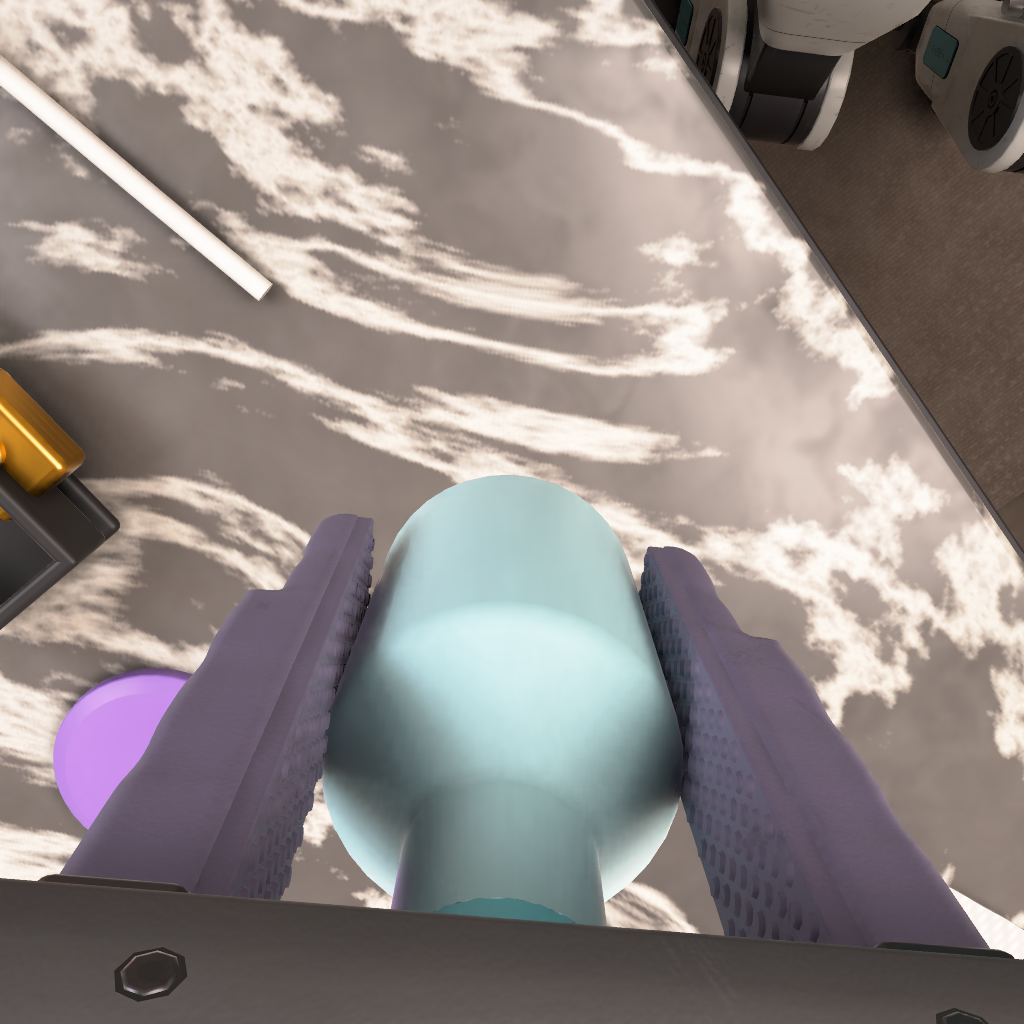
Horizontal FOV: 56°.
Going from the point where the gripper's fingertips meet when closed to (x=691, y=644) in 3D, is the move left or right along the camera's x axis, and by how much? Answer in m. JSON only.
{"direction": "right", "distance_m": 0.031}

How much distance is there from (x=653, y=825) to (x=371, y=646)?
0.05 m

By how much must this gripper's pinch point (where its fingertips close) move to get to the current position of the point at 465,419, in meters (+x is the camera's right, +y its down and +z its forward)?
(-0.021, -0.059, 0.245)

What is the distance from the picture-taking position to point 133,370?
0.44 metres

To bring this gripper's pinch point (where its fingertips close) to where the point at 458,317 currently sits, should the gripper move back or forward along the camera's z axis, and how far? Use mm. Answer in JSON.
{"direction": "forward", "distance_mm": 230}

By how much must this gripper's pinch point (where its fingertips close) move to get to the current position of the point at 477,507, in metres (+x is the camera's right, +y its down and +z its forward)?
(-0.006, -0.016, -0.010)

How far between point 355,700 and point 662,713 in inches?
1.88

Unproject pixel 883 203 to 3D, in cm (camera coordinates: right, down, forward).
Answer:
(48.9, -40.6, 126.0)

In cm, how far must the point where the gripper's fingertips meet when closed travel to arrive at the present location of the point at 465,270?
25.7

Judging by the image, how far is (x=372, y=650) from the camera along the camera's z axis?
0.15m

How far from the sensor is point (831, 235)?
4.170 feet

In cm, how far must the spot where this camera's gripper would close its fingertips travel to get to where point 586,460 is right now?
25.8

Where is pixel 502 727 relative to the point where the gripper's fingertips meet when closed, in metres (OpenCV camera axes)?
(0.000, 0.015, -0.072)

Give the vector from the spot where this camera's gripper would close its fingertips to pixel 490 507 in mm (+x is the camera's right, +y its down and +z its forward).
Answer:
(-3, -16, -11)

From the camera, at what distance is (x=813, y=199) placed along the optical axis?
125.7cm

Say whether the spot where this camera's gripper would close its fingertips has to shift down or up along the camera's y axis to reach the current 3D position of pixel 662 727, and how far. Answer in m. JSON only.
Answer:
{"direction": "down", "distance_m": 0.018}

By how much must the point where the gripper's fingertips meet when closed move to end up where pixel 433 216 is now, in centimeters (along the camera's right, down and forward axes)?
(-3.3, -14.6, 21.7)

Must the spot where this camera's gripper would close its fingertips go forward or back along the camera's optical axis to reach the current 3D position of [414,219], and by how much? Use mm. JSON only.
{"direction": "forward", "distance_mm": 217}

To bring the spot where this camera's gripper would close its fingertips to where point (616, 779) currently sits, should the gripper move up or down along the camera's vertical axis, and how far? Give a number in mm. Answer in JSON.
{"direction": "down", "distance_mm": 24}

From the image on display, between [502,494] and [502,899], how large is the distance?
108 mm
